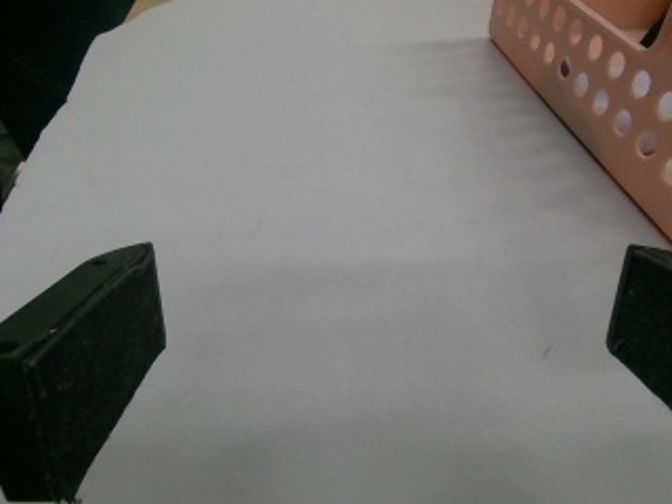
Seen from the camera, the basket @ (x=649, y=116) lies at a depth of 16.7cm.
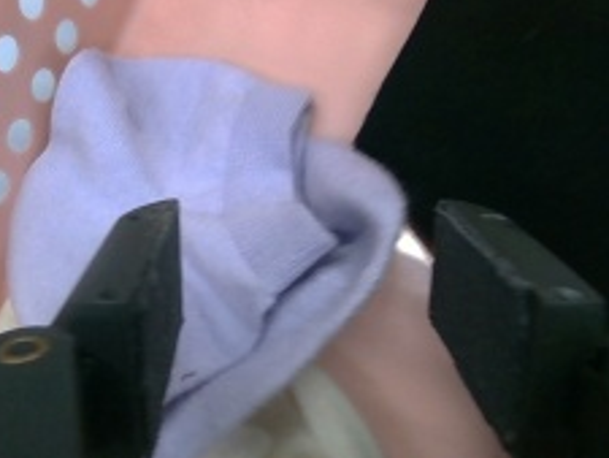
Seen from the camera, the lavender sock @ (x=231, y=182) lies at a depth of 14.3cm.
